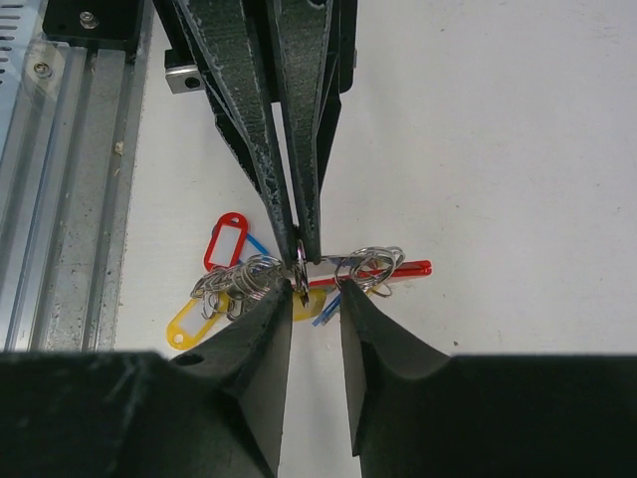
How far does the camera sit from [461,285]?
0.970 feet

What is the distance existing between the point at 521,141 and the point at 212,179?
10.93 inches

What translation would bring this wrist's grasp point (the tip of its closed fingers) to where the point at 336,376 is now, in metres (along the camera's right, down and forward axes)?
(0.013, 0.073, 0.109)

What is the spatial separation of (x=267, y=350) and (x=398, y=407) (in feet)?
0.131

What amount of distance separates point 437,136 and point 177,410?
343mm

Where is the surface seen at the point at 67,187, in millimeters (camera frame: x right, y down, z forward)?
(-181, -39, 274)

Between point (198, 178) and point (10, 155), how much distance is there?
0.434 ft

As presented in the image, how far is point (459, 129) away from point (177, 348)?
0.292 metres

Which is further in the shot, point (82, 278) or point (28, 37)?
point (28, 37)

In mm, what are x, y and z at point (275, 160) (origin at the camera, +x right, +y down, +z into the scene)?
(-14, -25, 118)

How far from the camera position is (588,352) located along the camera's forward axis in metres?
0.294

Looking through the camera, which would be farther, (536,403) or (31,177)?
(31,177)

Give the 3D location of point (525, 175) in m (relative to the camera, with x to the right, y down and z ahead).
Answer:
(0.182, -0.059, 0.342)

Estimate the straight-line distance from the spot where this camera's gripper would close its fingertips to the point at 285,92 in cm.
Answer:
7.2

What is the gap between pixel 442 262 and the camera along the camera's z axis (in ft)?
0.984

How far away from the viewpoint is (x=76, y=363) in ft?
0.111

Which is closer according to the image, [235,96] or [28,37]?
[235,96]

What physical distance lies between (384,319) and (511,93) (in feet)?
1.176

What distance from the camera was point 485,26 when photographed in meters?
0.400

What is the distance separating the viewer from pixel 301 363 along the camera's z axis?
0.258 meters

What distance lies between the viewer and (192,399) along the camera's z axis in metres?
0.041

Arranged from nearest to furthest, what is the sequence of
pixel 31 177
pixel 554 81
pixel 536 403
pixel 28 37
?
pixel 536 403, pixel 31 177, pixel 28 37, pixel 554 81

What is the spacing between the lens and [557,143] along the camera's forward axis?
0.361 m

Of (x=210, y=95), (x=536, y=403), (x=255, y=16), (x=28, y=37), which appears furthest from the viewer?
(x=28, y=37)

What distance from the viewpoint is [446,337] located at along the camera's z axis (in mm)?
280

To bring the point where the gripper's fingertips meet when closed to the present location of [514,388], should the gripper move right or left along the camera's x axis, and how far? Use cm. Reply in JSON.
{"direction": "right", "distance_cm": 1.8}

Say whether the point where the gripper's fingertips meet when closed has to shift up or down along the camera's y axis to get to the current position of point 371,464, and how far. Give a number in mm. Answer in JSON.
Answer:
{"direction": "down", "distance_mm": 27}
